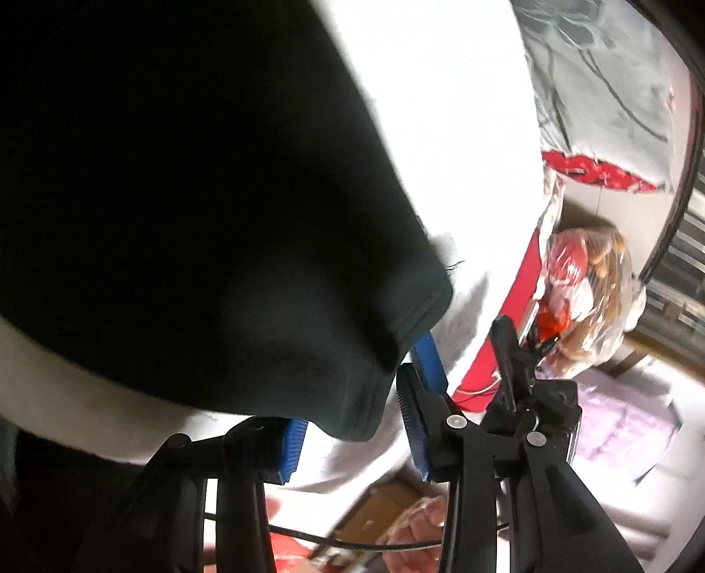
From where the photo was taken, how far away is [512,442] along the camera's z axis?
0.062 metres

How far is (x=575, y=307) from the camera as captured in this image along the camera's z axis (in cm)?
64.9

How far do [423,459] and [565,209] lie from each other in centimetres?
97.6

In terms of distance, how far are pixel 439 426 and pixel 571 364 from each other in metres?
1.082

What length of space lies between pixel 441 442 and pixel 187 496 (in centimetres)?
7.0

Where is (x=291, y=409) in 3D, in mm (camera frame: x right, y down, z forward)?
(-20, 37, 82)

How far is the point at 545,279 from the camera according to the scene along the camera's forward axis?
2.211 ft

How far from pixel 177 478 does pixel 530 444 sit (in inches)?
3.81

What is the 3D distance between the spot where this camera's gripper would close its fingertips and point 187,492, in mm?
96

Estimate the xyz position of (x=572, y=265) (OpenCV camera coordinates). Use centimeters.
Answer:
(64.1, -9.3, 60.0)

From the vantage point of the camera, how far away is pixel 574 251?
0.602 m

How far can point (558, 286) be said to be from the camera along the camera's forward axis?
0.667 m

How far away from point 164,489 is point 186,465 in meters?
0.011

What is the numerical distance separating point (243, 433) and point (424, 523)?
0.162 metres

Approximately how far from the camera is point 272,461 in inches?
2.42

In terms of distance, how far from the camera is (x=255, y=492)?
49mm

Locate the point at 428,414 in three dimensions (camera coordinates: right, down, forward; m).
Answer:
(0.024, 0.037, 0.077)

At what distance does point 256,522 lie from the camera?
0.136ft

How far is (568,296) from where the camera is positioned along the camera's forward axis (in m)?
0.648

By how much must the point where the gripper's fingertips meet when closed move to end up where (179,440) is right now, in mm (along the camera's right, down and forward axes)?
(-50, 7, -71)
